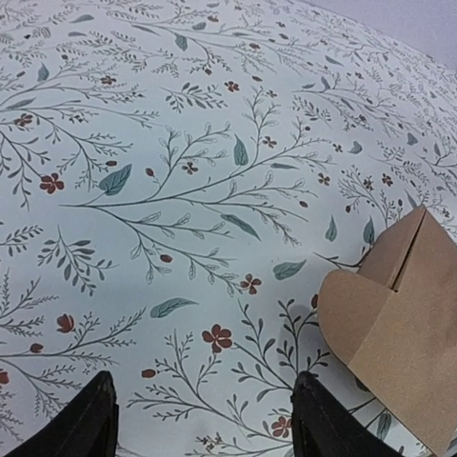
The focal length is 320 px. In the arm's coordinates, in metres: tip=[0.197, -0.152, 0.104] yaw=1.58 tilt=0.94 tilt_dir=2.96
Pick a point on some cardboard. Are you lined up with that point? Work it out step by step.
Cardboard: at (402, 319)
Where the gripper would land if lowered straight down: (162, 384)
Gap right in the image ≈ 0.132 m
Gap up in the image ≈ 0.029 m
Image right, in the arm's axes = (cos(yaw), sin(yaw)) = (cos(1.58), sin(1.58)) = (-0.009, 1.000)
Image up, in the arm's axes = (-sin(yaw), cos(yaw)) = (-1.000, -0.009)
Move = gap right × image right + gap up × image up = 0.132 × (-0.009, 1.000) + 0.029 × (-1.000, -0.009) = (-0.030, 0.132) m
Target = tip + move = (0.197, -0.152) + (-0.030, 0.132) = (0.167, -0.020) m
Distance to move = √((-0.030)² + 0.132²) = 0.135 m
Lined up (within 0.02 m)? 0.135 ≥ 0.02, so no
